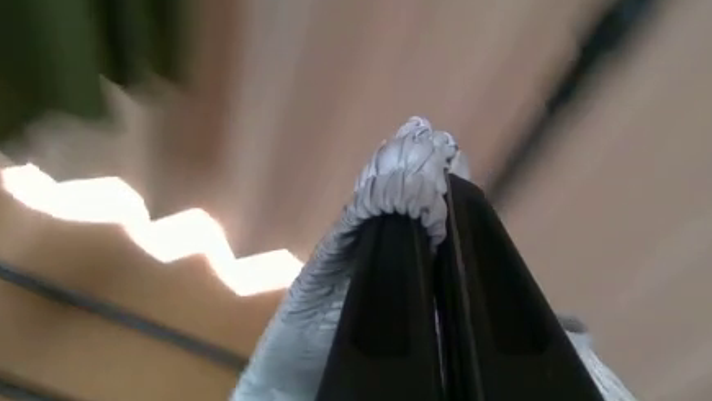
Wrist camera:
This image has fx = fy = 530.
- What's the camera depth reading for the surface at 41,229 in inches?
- 36.2 inches.
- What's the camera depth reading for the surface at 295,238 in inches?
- 38.8 inches.
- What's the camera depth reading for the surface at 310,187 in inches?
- 34.8 inches.
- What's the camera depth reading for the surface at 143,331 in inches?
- 33.9 inches.
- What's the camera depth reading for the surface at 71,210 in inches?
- 37.6 inches.
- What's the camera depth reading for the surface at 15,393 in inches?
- 29.8 inches.
